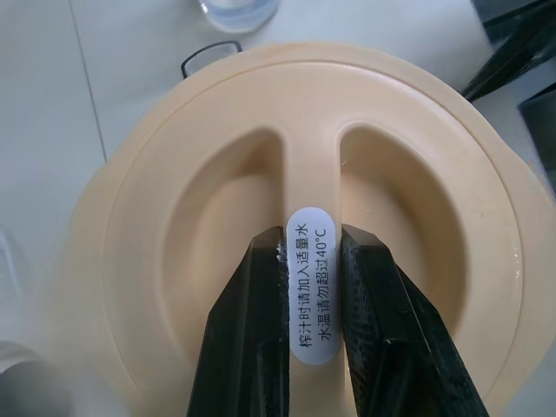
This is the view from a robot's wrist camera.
### How far does point x=350, y=162 lie from the point of view of this shot in centimetres? A rough figure will do. Tell me briefly.
The depth at point x=350, y=162 is 11cm.

### Need depth of the lid at x=175, y=252 from the camera. In centimetres, please. A rough figure will do. Answer in a sentence.
Along the camera's viewing axis, the lid at x=175, y=252 is 10cm out.

### How far does point x=112, y=287 lie from the point of view of this shot in centimetres? A rough figure will do. Tell me briefly.
Measured from the camera, point x=112, y=287 is 10cm away.

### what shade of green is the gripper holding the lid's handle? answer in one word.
black

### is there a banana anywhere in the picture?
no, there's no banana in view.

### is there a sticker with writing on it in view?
yes, there is

### how far between the lid at x=175, y=252 and point x=430, y=222
In centimetres, please. A rough figure will do. Answer in a sentence.
Measured in 3D, the distance from the lid at x=175, y=252 to point x=430, y=222 is 8cm.

